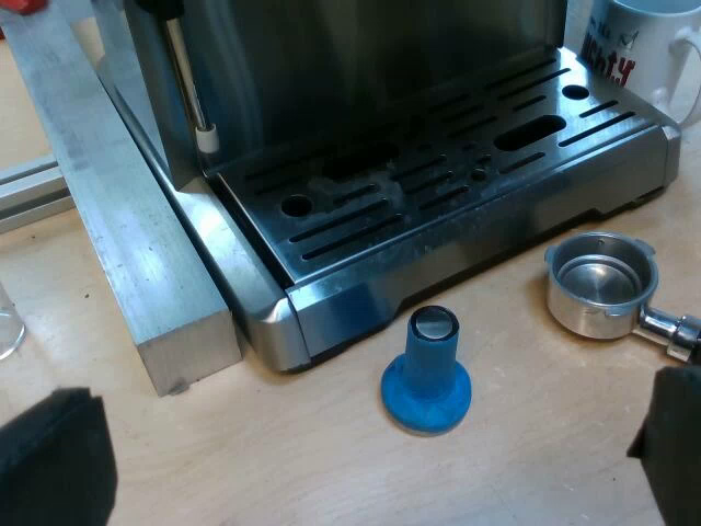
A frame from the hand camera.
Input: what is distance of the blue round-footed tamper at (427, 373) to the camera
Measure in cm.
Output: 33.9 cm.
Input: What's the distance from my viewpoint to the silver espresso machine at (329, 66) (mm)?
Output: 422 mm.
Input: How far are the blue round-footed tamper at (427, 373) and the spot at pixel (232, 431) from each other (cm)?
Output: 11.5 cm.
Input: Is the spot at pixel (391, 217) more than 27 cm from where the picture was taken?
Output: Yes.
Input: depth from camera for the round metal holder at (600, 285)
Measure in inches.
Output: 16.1 in.
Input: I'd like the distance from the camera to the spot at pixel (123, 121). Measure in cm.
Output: 48.4 cm.
